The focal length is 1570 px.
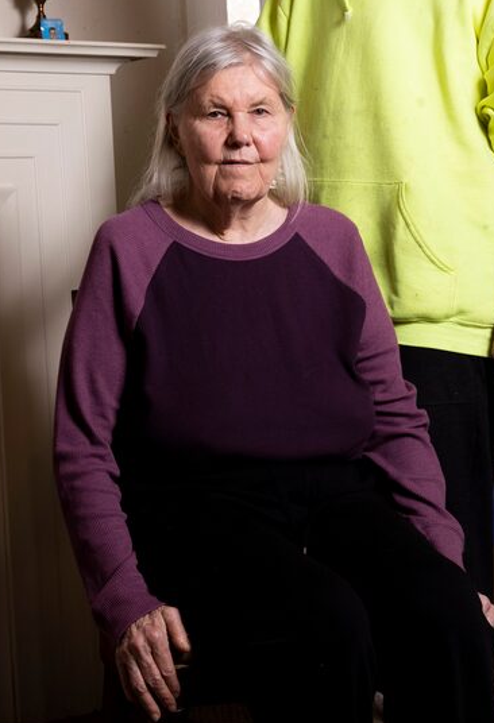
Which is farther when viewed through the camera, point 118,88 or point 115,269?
point 118,88

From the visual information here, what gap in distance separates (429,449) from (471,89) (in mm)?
529

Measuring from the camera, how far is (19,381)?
125 inches

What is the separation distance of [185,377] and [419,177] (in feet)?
1.65

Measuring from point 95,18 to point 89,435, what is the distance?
171 centimetres

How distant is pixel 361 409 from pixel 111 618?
451 millimetres

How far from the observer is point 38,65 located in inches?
125

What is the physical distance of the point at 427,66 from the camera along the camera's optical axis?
2311 mm

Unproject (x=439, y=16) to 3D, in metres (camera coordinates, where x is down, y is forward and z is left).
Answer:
(-0.50, 2.30, -0.28)

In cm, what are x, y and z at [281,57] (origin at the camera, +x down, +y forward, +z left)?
(-42, 218, -5)

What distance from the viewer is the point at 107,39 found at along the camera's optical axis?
11.7ft

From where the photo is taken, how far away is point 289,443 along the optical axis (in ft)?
6.85

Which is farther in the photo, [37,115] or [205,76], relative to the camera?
[37,115]

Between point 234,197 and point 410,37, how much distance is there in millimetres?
412

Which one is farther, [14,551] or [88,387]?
[14,551]

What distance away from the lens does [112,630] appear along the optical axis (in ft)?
6.48

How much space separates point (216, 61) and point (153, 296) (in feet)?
1.10

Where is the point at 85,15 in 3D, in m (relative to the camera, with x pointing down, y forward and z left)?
(-0.78, 3.52, 0.36)

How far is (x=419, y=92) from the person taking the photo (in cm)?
230

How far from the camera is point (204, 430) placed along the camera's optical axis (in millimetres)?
2053

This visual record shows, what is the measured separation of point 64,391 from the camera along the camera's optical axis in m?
2.10
